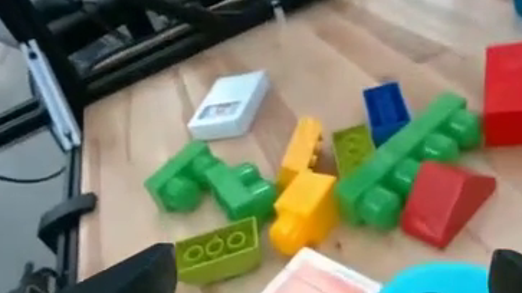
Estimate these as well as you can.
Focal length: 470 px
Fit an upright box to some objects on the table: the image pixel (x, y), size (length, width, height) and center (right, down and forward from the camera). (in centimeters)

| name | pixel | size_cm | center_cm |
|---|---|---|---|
| red toy block | [443, 198] | [6.0, 3.3, 3.5] | [11.8, 3.4, 29.2] |
| yellow toy block | [307, 211] | [5.8, 3.2, 3.2] | [3.2, 5.2, 32.3] |

